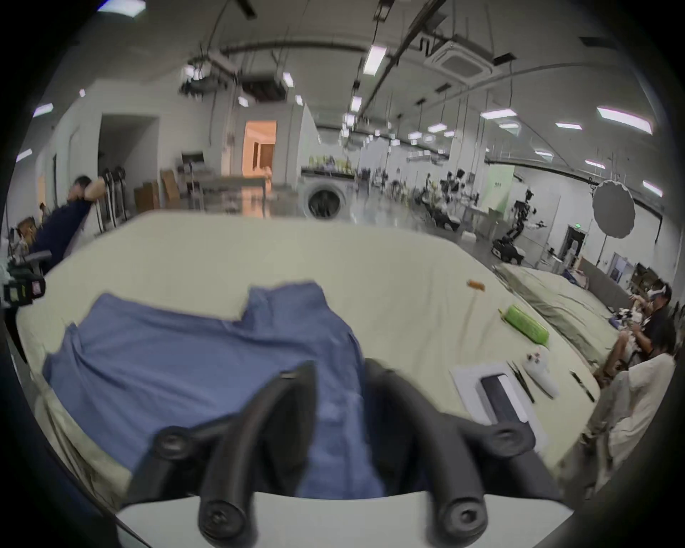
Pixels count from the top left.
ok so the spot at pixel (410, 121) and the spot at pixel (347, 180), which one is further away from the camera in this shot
the spot at pixel (410, 121)
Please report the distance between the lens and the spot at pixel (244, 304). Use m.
0.399 m
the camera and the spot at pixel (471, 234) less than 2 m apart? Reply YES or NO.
NO
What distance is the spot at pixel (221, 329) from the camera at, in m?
0.319 m
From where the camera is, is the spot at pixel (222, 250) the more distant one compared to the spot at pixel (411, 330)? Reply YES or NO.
YES
